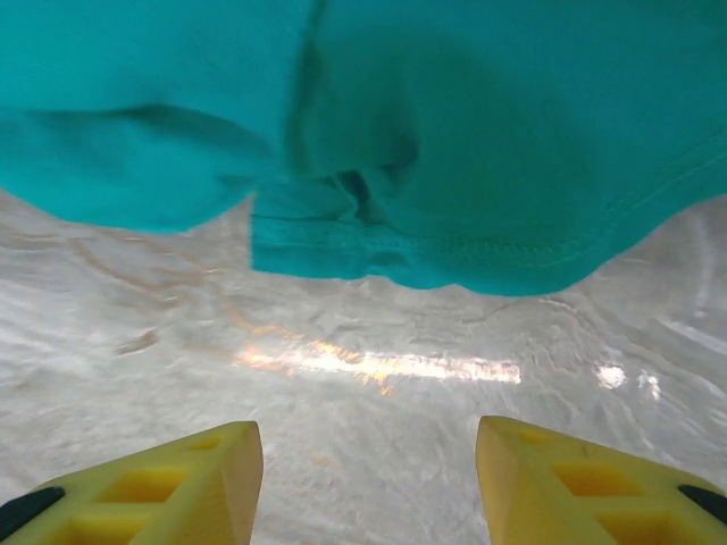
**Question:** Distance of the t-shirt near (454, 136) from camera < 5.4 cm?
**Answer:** No

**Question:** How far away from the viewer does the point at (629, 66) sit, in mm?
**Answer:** 111 mm

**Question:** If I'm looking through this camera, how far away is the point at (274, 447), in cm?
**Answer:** 18.1 cm

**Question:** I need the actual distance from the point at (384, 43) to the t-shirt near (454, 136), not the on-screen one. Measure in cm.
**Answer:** 3.2 cm

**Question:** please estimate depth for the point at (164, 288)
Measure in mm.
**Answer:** 173 mm

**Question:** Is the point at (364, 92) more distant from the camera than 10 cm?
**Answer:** Yes

